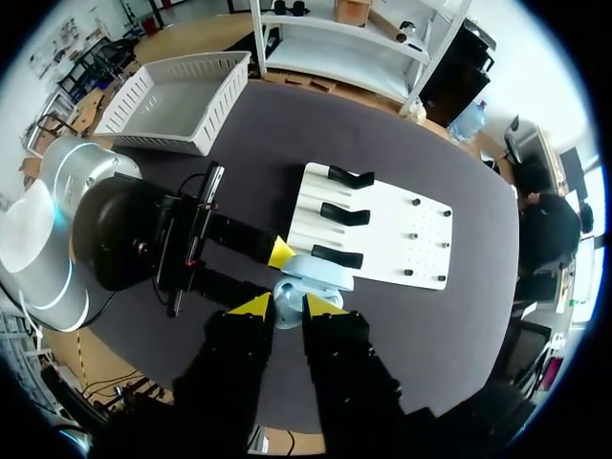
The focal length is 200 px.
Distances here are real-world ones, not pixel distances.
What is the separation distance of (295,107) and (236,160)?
15.7 cm

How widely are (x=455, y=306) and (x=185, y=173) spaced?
0.568m

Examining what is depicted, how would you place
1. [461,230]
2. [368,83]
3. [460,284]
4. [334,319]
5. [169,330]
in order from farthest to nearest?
[368,83], [461,230], [460,284], [169,330], [334,319]

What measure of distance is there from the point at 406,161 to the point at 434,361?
406mm

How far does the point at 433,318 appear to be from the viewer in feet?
0.896

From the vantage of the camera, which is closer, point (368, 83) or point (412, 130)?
point (412, 130)

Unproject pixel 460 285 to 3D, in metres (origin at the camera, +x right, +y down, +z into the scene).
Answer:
(0.328, 0.123, 0.285)

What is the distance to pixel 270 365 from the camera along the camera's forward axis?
256 mm

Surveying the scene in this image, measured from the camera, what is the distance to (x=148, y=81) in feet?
1.120

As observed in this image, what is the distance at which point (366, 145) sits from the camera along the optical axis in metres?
0.335

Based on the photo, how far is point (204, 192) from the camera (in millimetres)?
139

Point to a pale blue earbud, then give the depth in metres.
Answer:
(288, 313), 0.116 metres

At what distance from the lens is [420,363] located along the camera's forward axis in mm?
255

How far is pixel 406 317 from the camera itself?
27.4 cm

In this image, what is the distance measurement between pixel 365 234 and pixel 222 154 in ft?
0.895

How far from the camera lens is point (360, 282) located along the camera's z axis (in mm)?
286

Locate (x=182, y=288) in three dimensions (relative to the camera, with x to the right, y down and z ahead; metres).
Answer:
(-0.088, 0.051, 0.136)

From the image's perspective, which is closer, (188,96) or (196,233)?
(196,233)
